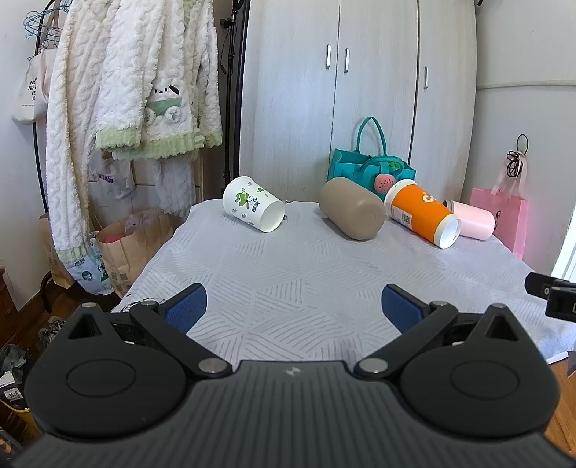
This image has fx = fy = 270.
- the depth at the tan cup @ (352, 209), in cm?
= 37.2
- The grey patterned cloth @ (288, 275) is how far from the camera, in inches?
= 12.0
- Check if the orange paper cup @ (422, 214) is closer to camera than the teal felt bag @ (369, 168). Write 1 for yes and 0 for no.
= 1
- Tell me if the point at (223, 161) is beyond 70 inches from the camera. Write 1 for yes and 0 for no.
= 0
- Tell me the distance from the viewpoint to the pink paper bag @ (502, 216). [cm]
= 76.9
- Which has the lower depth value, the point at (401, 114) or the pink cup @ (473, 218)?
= pink cup @ (473, 218)
